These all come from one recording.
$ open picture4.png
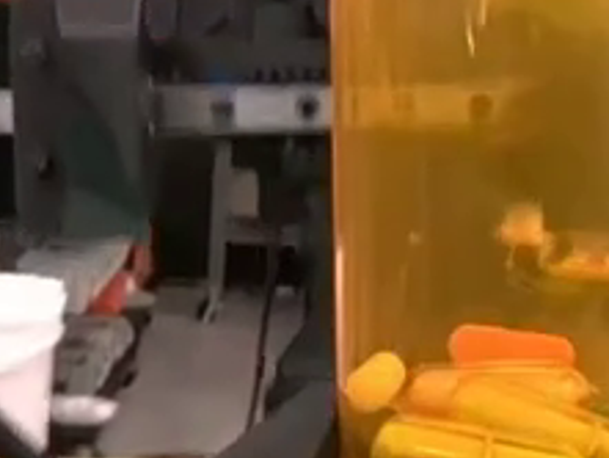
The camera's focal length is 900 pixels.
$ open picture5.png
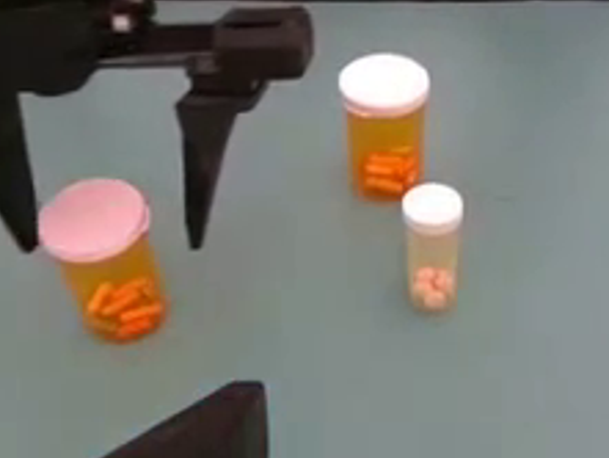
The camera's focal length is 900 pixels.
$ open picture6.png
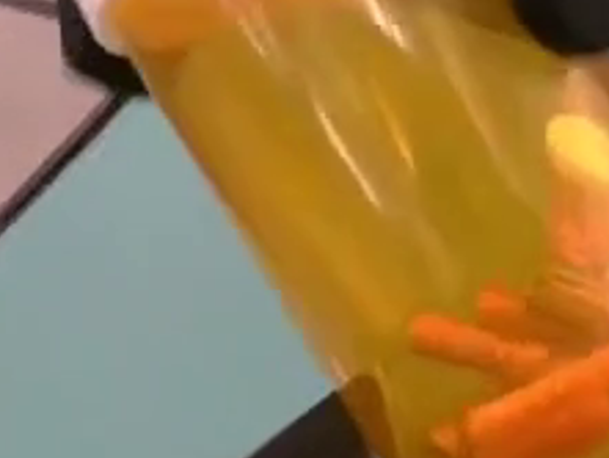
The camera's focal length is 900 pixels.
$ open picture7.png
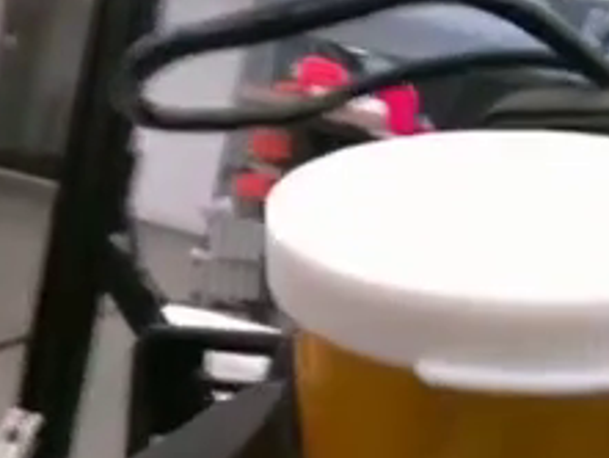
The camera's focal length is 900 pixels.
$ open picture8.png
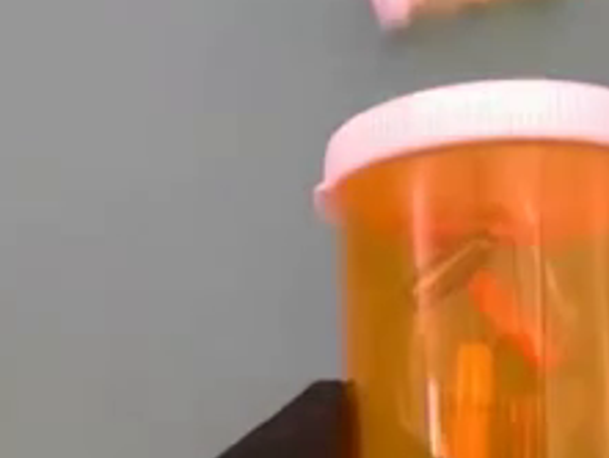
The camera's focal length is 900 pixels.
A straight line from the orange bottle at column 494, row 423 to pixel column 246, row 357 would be 6 inches long.
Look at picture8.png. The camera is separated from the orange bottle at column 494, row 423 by 3 inches.
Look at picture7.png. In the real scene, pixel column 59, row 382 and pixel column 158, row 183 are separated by 168 inches, point to point.
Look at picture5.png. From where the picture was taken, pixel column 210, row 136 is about 14 inches away.
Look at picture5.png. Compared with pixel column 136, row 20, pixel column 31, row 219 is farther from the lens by 2 inches.
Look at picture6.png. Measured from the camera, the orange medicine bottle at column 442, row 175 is 3 inches away.
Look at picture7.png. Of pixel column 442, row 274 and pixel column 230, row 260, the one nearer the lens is pixel column 442, row 274.
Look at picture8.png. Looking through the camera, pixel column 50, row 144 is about 11 inches away.
